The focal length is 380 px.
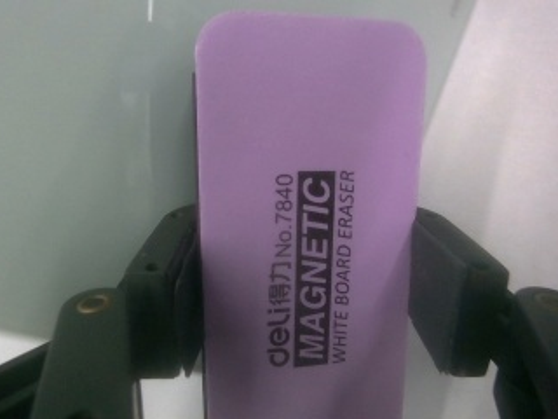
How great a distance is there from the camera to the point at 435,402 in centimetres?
13.9

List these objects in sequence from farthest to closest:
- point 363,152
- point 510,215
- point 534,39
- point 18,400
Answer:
point 534,39 → point 510,215 → point 363,152 → point 18,400

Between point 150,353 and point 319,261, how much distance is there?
0.123ft

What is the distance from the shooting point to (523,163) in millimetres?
160

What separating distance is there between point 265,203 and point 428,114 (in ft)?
0.437

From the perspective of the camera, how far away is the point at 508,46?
180 millimetres

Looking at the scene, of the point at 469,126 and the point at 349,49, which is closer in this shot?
the point at 349,49

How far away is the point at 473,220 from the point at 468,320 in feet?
0.333

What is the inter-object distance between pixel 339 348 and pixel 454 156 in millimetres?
121

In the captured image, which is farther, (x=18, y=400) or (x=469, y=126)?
(x=469, y=126)

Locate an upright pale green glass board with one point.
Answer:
(25, 131)

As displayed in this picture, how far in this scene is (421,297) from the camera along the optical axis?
81 mm

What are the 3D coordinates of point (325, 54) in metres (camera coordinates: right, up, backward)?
(0.009, 0.031, -0.076)

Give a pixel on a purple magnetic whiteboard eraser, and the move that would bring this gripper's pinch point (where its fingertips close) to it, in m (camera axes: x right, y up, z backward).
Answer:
[309,175], offset (0.001, 0.014, 0.036)

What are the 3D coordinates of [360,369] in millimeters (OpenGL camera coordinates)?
(18, -35, -83)

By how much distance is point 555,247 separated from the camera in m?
0.145

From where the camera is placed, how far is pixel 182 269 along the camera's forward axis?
7.2 cm

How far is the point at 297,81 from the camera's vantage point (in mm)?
76

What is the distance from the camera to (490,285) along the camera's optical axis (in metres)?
0.067
